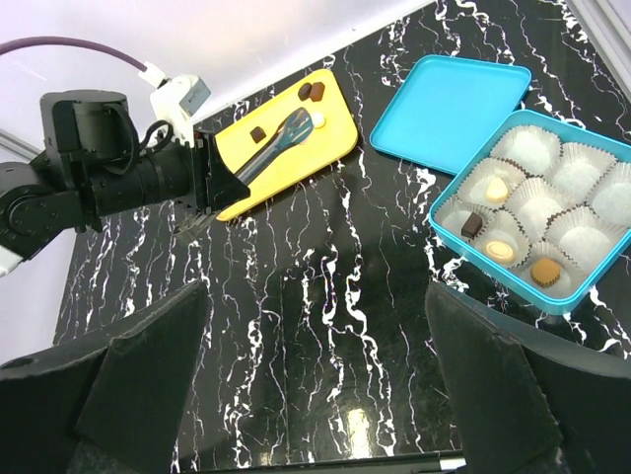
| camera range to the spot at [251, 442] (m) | 0.53 |
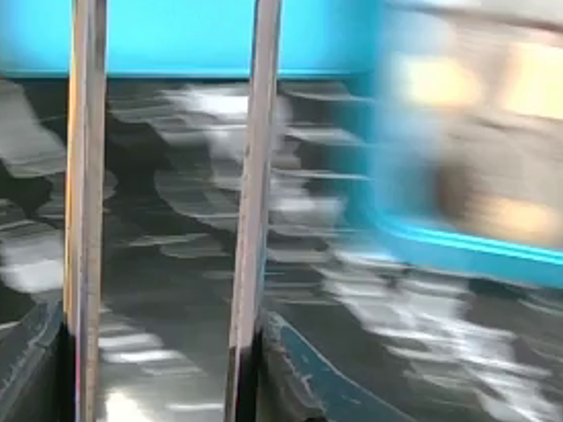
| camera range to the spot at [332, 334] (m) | 0.40 |
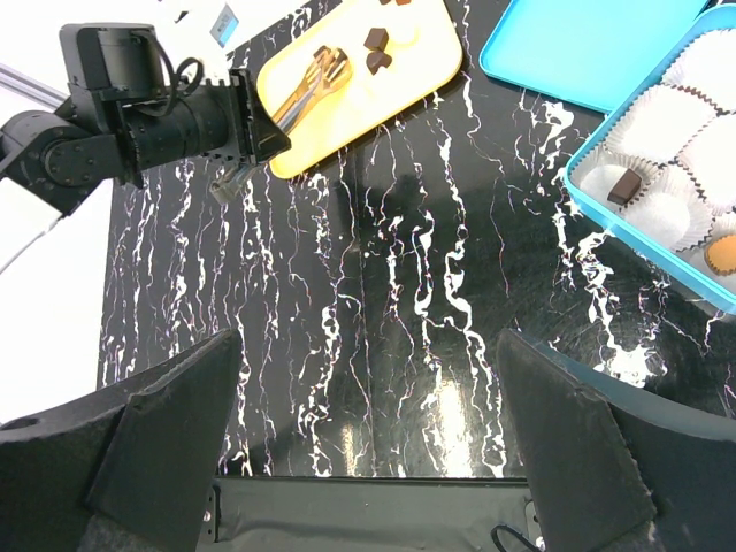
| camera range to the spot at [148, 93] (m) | 0.38 |
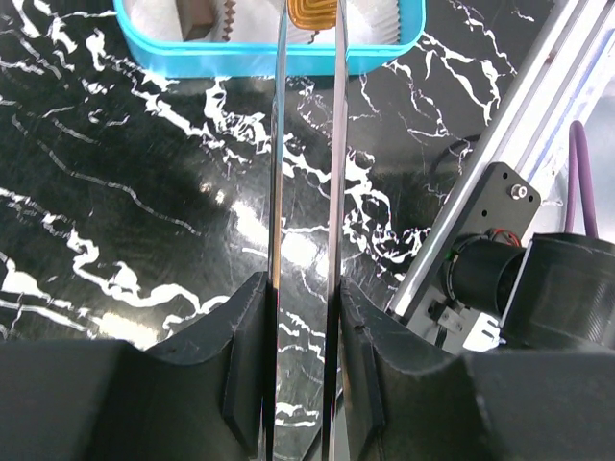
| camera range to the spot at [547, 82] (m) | 0.35 |
